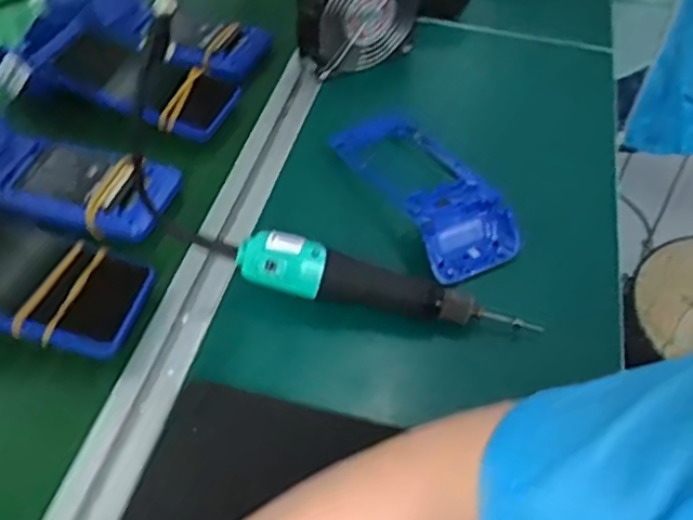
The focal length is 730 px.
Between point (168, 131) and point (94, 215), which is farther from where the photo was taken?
point (168, 131)

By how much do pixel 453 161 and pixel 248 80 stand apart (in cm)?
22.2

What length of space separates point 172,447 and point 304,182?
0.856 feet

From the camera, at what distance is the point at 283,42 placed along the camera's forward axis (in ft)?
2.31

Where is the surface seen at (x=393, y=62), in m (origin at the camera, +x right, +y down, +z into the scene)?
(0.049, -0.204, 0.753)

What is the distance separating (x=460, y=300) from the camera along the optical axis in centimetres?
52.8

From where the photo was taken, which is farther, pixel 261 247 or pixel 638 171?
pixel 638 171

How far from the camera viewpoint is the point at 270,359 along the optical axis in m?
0.54

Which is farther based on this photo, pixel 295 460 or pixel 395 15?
pixel 395 15

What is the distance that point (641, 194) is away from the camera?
1.50 m

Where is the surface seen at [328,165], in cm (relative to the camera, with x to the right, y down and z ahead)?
(-1.5, -8.2, 63.3)

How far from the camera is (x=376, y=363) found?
535mm

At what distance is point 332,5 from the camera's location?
0.67m

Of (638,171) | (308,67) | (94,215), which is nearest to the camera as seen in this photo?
(94,215)

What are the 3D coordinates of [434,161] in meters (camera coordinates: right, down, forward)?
(0.076, -0.085, 0.629)

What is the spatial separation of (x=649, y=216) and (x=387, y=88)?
1022 millimetres

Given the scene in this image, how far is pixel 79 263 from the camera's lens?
0.53 metres

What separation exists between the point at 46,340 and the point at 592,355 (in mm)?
457

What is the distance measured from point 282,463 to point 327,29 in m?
0.41

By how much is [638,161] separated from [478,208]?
3.154 feet

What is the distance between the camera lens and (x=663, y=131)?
1114 mm

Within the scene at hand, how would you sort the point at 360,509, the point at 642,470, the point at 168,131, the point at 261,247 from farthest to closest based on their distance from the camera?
the point at 168,131 > the point at 261,247 > the point at 360,509 > the point at 642,470

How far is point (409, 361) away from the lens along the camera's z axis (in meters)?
0.53
